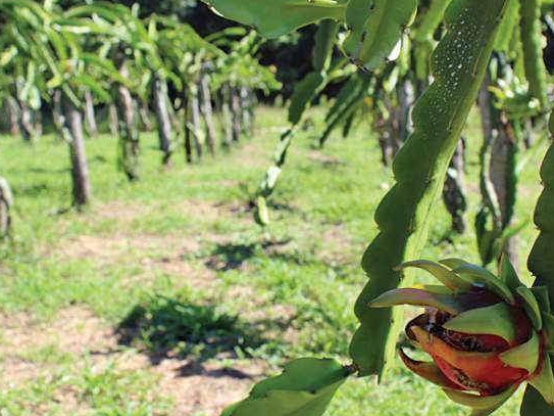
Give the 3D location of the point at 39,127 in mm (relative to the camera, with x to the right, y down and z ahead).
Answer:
(-4379, -1487, 13466)

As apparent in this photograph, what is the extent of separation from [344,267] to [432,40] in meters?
1.79

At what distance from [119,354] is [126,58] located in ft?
13.1

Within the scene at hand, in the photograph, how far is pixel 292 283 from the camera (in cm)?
373

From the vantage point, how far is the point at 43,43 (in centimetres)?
384

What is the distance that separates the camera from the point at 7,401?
2.55 meters

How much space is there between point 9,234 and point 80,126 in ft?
4.57

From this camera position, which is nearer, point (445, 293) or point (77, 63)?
point (445, 293)

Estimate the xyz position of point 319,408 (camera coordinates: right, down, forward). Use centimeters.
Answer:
(4, 18, 65)

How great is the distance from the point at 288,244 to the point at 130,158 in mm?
1847

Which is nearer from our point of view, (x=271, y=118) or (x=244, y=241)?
(x=244, y=241)

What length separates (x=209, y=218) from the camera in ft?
17.9

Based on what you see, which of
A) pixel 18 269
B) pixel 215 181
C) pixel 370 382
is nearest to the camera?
pixel 370 382

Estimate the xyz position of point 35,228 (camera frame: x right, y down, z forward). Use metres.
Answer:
(-1.64, 0.14, 4.97)

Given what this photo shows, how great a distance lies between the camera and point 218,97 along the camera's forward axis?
1047 centimetres

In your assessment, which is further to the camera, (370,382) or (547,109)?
(370,382)

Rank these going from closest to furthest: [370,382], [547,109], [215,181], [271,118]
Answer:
[547,109], [370,382], [215,181], [271,118]

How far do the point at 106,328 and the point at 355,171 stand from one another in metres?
4.58

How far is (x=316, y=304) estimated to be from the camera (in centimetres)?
345

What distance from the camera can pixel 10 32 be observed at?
3518 millimetres

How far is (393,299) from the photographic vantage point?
1.78 feet

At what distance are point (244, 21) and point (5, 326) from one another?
2987 millimetres

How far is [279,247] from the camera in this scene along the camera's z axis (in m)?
4.54
